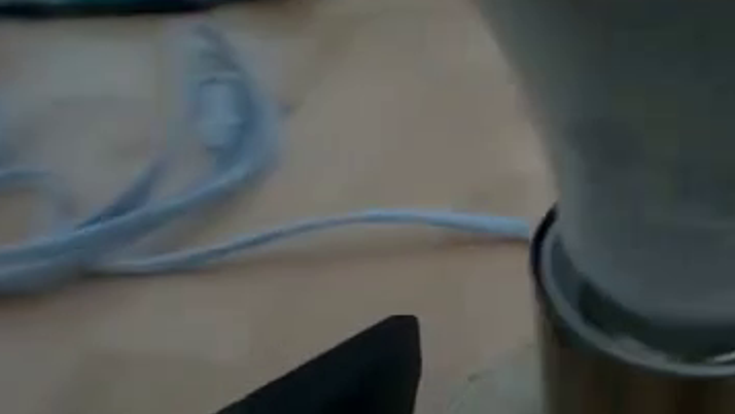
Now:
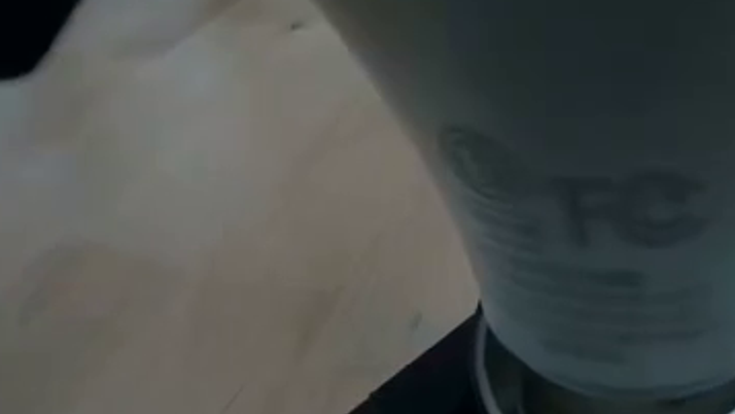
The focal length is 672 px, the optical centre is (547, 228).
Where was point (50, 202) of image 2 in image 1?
[49, 334]
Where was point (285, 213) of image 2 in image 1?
[299, 309]
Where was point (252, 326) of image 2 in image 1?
out of view
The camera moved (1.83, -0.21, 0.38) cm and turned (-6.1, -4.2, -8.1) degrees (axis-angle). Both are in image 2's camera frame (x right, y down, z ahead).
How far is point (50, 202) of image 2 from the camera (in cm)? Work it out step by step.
Same point in image 1: (49, 334)
Lens distortion: small
Without the rotation = (49, 334) rotated by (6.1, 4.2, 8.1) degrees = (119, 195)
Parallax in x = 119 - 50 = 69 px
Pixels from centre = 119 - 547 = -428 px
Depth = (focal length × move right - pixels from centre × move ahead) / parallax = (672 × 1.83 - (-428) × 0.38) / 69 = (1229.76 - (-162.64)) / 69 = 1392.4 / 69 = 20.2 cm
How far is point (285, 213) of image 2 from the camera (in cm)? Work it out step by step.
Same point in image 1: (299, 309)
Lens distortion: small
Without the rotation = (299, 309) rotated by (6.1, 4.2, 8.1) degrees = (351, 205)
Parallax in x = 351 - 285 = 66 px
Pixels from centre = 351 - 547 = -196 px
Depth = (focal length × move right - pixels from centre × move ahead) / parallax = (672 × 1.83 - (-196) × 0.38) / 66 = (1229.76 - (-74.48)) / 66 = 1304.24 / 66 = 19.8 cm
